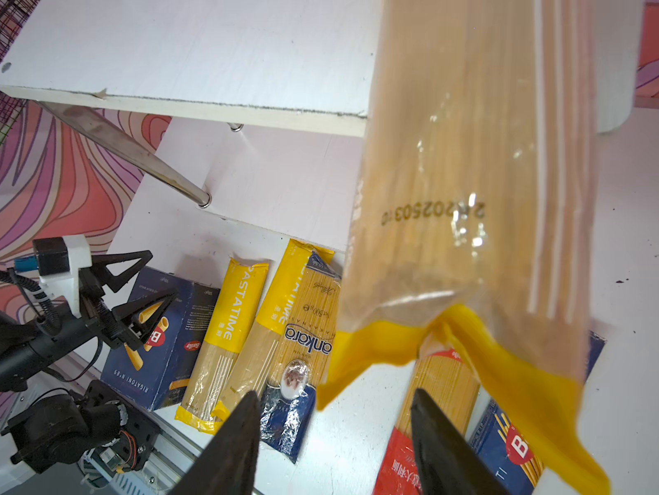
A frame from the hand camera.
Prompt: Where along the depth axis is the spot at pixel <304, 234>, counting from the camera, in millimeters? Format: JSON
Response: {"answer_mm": 449}

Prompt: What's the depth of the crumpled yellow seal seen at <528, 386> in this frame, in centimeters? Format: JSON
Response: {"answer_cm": 6.2}

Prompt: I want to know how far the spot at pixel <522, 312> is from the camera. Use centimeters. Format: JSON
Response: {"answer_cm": 6.1}

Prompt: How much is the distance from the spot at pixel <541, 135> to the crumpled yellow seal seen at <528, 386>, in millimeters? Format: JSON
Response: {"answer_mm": 57}

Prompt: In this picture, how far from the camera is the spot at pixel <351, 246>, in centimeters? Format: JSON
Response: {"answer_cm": 8.7}

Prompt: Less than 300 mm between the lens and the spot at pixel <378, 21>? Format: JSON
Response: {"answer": true}

